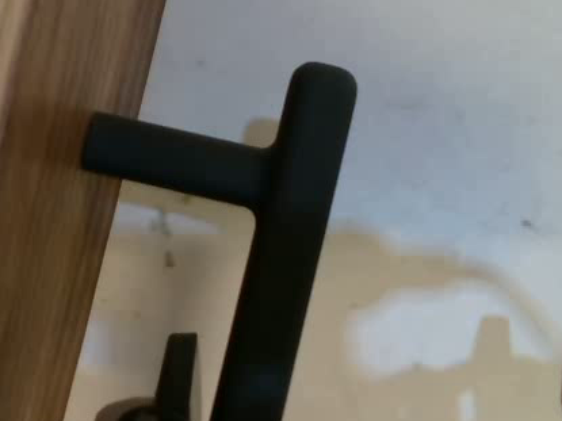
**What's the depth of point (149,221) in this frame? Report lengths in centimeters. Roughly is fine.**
24 cm, roughly.

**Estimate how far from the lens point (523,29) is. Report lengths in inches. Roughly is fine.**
Roughly 10 in from the viewpoint.

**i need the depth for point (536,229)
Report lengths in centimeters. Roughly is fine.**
Roughly 25 cm.

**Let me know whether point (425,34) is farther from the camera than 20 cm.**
yes

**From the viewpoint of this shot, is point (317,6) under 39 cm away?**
yes

